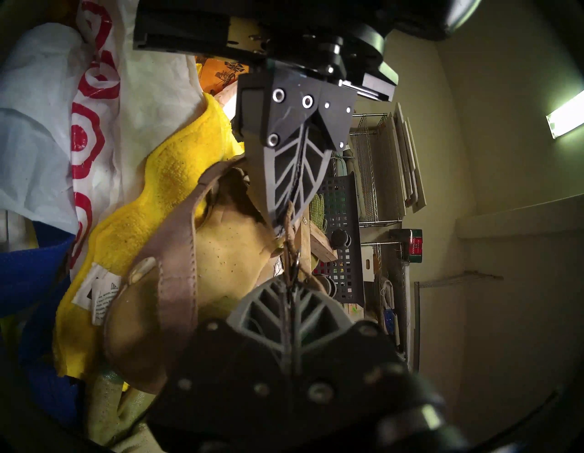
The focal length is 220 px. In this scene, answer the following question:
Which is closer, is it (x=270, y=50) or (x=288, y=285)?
(x=270, y=50)

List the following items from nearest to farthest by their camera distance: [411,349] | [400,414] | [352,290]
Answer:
[400,414]
[352,290]
[411,349]

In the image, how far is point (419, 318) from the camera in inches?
89.51

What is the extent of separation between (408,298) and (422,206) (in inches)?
35.86

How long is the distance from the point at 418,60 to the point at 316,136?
3.864 m

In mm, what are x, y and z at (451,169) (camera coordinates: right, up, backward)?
(1979, 625, -2483)

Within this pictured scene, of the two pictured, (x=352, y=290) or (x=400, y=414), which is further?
(x=352, y=290)

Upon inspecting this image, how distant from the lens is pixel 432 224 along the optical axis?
244.3 centimetres

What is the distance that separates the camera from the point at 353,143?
2.557 m

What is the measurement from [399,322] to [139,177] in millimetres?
2535

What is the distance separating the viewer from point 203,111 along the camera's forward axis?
0.193m

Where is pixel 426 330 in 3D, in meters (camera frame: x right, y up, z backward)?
(1.558, -1.239, -2.274)

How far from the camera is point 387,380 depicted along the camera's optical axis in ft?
0.145

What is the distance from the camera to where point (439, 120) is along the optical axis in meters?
2.563

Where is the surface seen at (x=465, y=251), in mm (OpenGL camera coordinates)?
(2081, -361, -2359)

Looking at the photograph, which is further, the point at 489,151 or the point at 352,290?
the point at 489,151

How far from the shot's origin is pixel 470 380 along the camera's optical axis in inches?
79.77

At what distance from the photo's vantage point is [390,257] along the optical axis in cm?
223.5

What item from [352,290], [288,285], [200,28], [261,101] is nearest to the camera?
[200,28]

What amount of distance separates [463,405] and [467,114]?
3.621m

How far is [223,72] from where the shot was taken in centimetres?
32.4

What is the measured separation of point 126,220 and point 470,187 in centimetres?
330.3

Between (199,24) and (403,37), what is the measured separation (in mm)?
4192
